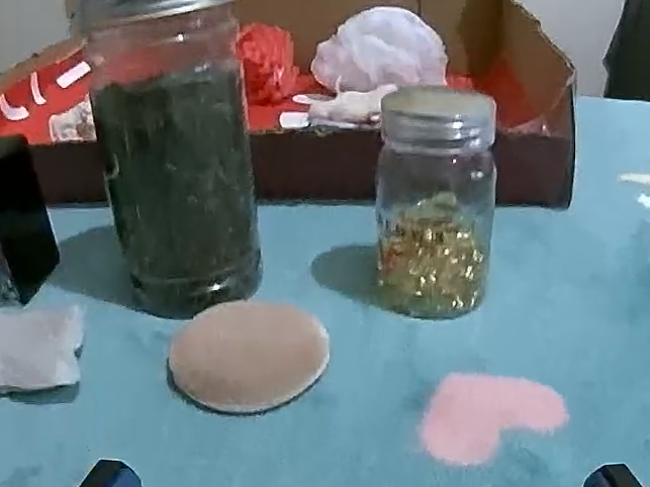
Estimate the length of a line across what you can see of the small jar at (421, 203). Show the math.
True span ≈ 4.2 cm
Endpoints: (376, 203), (494, 203)
Span in the image = 494 − 376 = 118 px
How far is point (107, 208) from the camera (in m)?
0.319
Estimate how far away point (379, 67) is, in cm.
42.0
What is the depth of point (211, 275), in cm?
23.0
